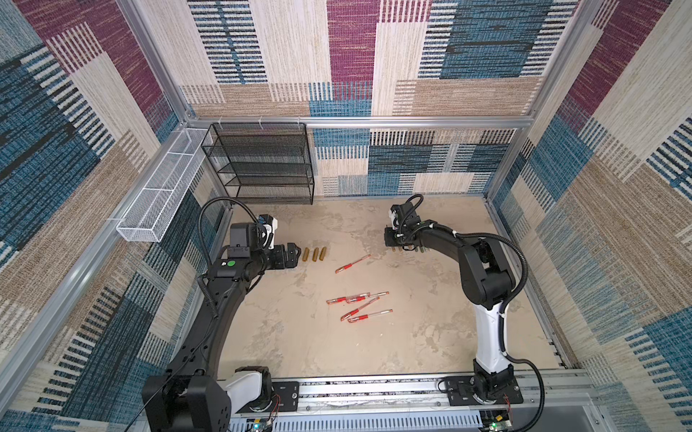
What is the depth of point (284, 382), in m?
0.768
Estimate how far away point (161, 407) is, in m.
0.385
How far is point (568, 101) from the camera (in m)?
0.810
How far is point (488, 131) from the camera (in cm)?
102.4
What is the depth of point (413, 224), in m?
0.797
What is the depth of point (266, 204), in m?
1.231
